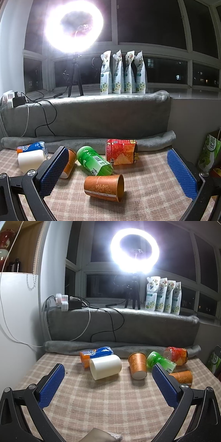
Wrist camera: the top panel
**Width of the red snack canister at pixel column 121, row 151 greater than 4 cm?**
Yes.

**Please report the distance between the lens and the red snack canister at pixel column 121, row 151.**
33.8 cm.

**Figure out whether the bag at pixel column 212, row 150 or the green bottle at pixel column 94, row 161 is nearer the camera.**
The green bottle.

